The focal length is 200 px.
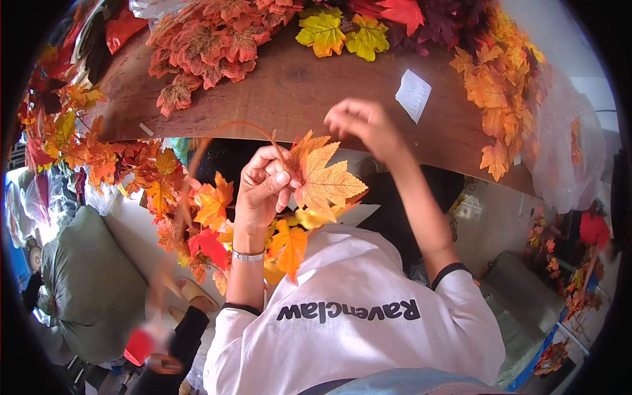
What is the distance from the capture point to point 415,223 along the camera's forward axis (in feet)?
1.097

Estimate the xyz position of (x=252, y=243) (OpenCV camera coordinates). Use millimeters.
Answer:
(-97, 67, 288)

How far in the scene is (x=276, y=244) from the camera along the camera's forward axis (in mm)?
257

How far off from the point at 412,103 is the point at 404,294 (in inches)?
13.27

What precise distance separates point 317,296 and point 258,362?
4.57 inches

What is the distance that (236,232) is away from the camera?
11.03 inches

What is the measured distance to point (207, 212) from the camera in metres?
0.289

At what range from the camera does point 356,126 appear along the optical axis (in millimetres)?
257

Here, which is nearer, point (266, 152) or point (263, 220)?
point (266, 152)

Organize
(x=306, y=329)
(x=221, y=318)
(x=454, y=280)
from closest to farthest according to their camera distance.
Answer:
(x=306, y=329) → (x=454, y=280) → (x=221, y=318)

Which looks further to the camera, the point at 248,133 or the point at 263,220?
the point at 248,133

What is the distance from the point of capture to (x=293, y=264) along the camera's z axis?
28.1 cm

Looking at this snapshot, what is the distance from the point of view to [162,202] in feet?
1.427

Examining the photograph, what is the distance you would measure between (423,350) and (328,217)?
0.634ft

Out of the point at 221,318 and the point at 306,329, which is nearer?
the point at 306,329

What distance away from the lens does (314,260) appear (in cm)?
37.0

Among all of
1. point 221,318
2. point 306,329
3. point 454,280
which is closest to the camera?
point 306,329

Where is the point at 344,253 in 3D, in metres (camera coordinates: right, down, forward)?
(0.051, 0.106, 0.382)

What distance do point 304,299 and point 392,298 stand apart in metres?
0.115

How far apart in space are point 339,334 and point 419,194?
23.1cm

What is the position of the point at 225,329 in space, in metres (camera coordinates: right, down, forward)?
(-0.144, 0.204, 0.245)

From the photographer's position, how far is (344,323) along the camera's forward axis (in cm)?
20.2

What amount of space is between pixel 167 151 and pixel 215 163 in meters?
0.301
